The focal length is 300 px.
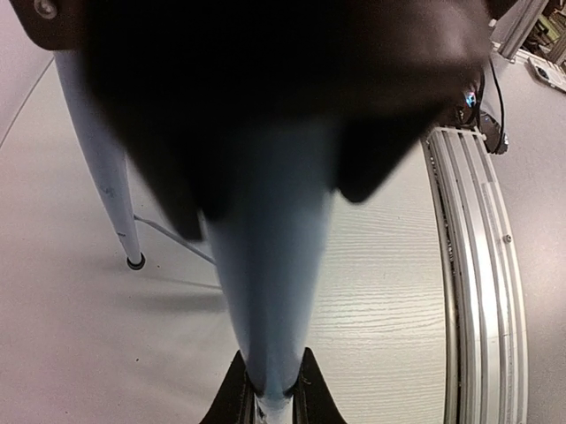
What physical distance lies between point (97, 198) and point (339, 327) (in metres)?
0.325

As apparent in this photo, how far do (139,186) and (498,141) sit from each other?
0.537 meters

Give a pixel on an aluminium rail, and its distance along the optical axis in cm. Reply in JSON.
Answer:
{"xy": [478, 265], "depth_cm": 30.1}

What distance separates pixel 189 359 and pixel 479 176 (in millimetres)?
432

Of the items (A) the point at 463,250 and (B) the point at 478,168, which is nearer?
(A) the point at 463,250

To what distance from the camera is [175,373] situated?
0.847 feet

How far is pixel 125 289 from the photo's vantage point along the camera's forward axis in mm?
292

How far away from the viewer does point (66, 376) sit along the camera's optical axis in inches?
9.60

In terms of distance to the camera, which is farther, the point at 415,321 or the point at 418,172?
the point at 418,172

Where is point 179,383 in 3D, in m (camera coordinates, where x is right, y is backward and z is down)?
(-0.095, -0.254, 0.177)

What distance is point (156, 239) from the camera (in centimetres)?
31.7

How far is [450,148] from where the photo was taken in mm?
372

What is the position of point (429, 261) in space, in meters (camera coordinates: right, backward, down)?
(0.179, -0.312, 0.064)

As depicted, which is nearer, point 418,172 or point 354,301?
point 354,301

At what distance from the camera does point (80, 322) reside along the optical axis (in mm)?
273

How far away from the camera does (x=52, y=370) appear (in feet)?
0.802

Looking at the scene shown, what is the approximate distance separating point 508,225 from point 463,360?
7.55 inches

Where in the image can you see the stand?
(266, 274)

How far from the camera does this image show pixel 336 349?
0.273m
